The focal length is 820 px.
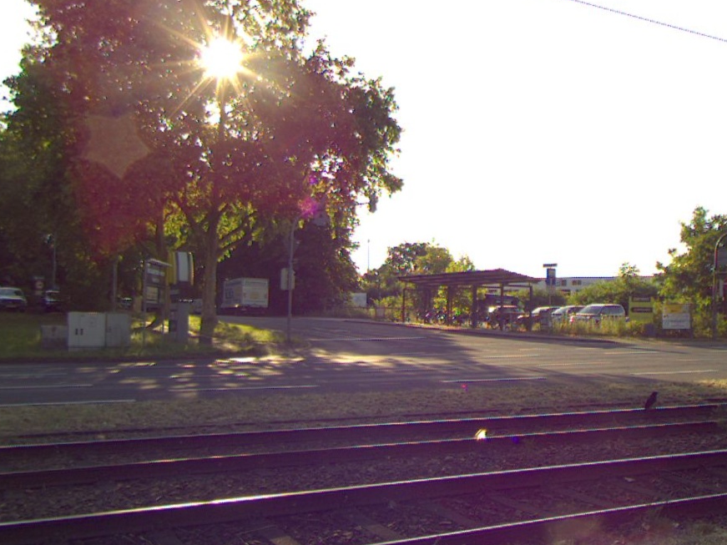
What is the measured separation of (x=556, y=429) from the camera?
32.3 feet

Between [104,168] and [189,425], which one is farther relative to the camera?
[104,168]

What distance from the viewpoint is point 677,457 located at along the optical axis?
8.14 meters

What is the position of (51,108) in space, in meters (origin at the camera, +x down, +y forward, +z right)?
(-6.72, 36.11, -13.28)

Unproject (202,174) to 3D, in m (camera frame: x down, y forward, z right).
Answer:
(-4.30, 38.40, -7.37)

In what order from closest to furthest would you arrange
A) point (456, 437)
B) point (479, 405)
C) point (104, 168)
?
1. point (456, 437)
2. point (479, 405)
3. point (104, 168)

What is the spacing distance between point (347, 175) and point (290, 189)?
3647mm

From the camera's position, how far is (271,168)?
36.3 metres

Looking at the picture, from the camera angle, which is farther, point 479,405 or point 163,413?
point 479,405

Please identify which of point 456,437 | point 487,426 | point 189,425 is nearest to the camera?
point 456,437

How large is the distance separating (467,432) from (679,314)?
36.1 m

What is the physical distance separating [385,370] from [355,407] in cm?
840

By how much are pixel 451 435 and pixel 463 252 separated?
169 ft

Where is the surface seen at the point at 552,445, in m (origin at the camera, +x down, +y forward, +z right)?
(1.85, 9.03, 2.12)

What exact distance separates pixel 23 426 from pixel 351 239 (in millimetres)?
70314

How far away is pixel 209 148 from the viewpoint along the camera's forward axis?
38.9 metres

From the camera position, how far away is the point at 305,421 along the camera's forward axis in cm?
1064

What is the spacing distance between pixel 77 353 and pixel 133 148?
8.49 m

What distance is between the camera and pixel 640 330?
4157cm

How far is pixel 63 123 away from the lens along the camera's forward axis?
3644cm

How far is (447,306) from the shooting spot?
184ft

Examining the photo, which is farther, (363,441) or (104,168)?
(104,168)

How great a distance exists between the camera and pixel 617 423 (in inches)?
405
